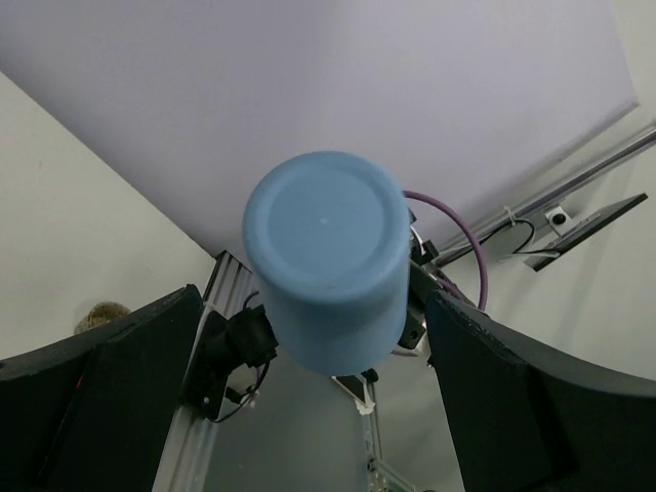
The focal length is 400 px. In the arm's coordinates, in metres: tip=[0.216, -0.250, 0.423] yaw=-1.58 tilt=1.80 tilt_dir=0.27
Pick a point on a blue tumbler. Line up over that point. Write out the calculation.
Blue tumbler: at (326, 220)
Where the gripper would land: (310, 296)
Offset right in the picture ≈ -0.017 m (measured parallel to the ground, though from here the point appears right of the landing spot)
Offset up in the picture ≈ 0.008 m
Picture right, in the arm's axes = (cos(yaw), sin(yaw)) = (cos(-1.58), sin(-1.58)) = (-0.009, -1.000)
Picture up, in the arm's axes = (-sin(yaw), cos(yaw)) = (1.000, -0.009)
Move = offset right * picture right + offset up * picture up = -0.017 * (-0.009, -1.000) + 0.008 * (1.000, -0.009) = (0.008, 0.017) m
Goal = tip + move = (0.216, -0.250) + (0.008, 0.017) = (0.224, -0.233) m
Length of the move = sqrt(0.008^2 + 0.017^2) = 0.019 m
Lined up before the move (within 0.02 m)? 0.019 < 0.02, so yes
